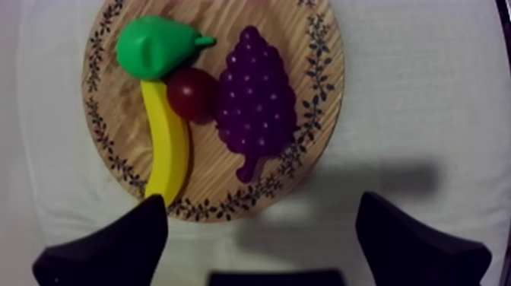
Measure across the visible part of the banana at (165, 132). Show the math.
Real size ≈ 12.9 cm
Opposite edges: (164, 84), (168, 205)
Size in the image = √((168 − 164)² + (205 − 84)²) = 121 px
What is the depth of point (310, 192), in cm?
29.0
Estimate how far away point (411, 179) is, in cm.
25.7
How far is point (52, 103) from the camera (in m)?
0.388
